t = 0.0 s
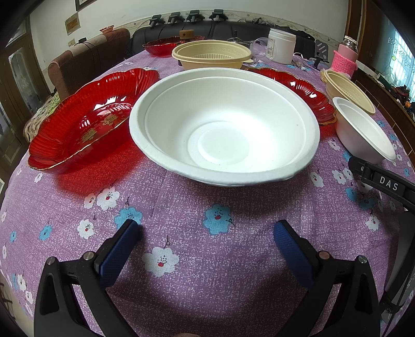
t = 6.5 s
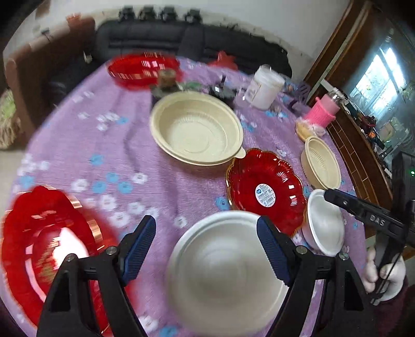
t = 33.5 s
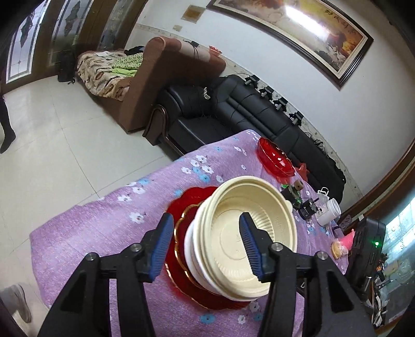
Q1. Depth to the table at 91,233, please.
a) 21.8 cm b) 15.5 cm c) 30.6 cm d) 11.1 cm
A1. b

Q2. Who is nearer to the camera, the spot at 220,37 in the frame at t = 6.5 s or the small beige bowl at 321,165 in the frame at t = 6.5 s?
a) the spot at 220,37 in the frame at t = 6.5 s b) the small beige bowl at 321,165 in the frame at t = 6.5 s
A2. b

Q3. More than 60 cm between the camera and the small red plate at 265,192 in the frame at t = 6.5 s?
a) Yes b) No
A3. b

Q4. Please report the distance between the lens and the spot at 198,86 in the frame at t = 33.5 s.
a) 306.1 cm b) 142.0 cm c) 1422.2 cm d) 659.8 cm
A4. b

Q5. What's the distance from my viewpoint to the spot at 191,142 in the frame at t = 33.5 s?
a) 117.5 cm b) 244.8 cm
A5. a

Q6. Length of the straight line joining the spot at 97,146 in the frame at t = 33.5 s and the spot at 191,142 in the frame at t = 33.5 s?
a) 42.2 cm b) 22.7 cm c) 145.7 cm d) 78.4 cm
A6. d

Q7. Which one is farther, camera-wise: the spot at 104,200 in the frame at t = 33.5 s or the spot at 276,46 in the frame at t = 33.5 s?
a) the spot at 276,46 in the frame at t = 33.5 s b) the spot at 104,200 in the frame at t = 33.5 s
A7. a

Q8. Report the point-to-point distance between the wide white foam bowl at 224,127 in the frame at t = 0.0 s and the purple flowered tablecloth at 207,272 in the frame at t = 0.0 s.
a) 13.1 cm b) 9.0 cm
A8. a

